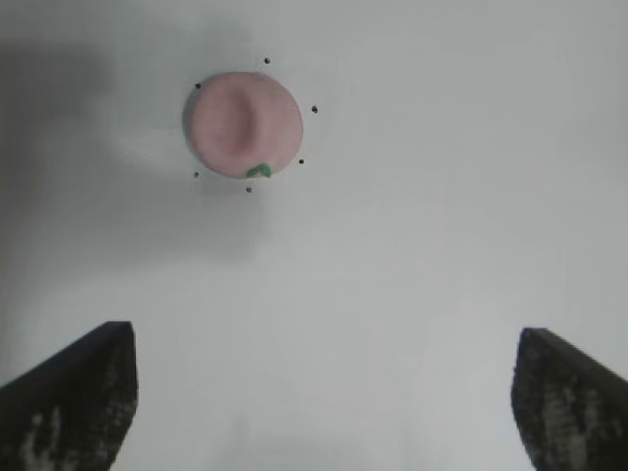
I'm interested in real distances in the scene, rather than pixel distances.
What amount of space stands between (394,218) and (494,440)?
0.448 feet

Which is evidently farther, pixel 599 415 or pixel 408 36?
pixel 408 36

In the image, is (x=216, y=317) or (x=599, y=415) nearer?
(x=599, y=415)

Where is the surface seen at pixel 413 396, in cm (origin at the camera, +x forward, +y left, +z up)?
(31.4, -5.6, -9.0)

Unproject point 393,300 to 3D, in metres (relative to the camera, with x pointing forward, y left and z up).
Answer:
(0.313, -0.045, -0.037)

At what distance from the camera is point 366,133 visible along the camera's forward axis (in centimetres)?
31.3

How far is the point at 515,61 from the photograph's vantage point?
1.024 ft

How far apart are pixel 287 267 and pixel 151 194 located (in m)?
0.087

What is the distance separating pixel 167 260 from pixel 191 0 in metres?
0.148

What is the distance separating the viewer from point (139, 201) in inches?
12.37

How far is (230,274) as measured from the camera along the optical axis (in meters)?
0.314

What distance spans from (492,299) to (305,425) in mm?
127

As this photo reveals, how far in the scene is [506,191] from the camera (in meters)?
0.312

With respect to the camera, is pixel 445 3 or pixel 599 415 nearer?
pixel 599 415

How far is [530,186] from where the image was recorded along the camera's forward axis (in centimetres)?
31.2

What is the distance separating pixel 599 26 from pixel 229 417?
1.001 ft

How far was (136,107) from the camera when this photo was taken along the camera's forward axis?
314 mm

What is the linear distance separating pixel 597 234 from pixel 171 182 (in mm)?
243

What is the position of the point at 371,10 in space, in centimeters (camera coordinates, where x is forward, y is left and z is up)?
(31.3, -3.3, 12.9)

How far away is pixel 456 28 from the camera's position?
31.3 centimetres

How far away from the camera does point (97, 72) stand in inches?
12.37
